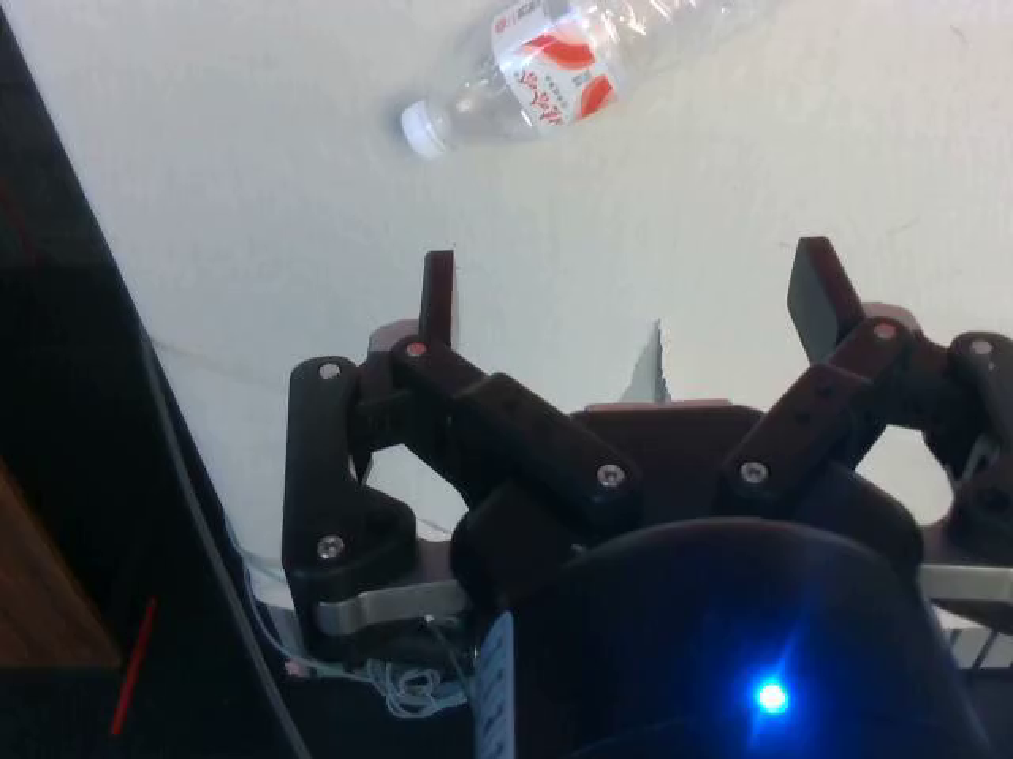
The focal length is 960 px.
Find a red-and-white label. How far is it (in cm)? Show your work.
Pixel: (557, 78)
Edge pixels: (509, 85), (588, 38)
Size in pixels = √((588 - 509)² + (85 - 38)²) = 92 px
Physical size ≈ 4.7 cm
Distance = focal length × physical size / size in pixels = 960 × 4.7 / 92 = 49.0 cm
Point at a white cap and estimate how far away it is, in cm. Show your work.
Pixel: (420, 130)
Edge pixels: (408, 106), (434, 157)
Size in pixels = √((434 - 408)² + (157 - 106)²) = 57 px
Physical size ≈ 3.1 cm
Distance = focal length × physical size / size in pixels = 960 × 3.1 / 57 = 52.2 cm
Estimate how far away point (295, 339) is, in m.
0.711
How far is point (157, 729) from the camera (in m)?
1.086
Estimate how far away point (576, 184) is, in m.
0.613
